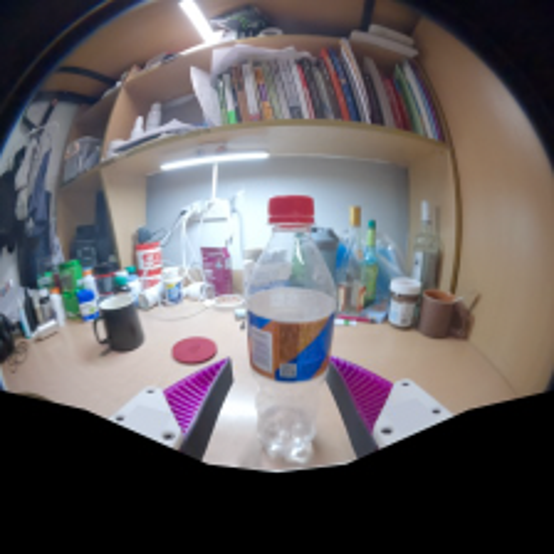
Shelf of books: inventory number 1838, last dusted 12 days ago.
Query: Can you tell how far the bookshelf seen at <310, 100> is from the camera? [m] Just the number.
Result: 0.400
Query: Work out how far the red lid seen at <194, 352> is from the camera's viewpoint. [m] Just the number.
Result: 0.368
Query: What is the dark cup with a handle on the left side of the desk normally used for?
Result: Holding drinks
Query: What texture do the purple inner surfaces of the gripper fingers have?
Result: Ridged, with parallel ribs
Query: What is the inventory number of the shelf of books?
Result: 1838
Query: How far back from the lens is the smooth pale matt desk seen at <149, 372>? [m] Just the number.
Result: 0.298
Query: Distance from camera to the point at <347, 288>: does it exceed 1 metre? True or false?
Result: False
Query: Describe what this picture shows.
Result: A gripper with purple-lined fingers is positioned around a clear plastic bottle with a red cap on a cluttered desk, with a shelf of books above.
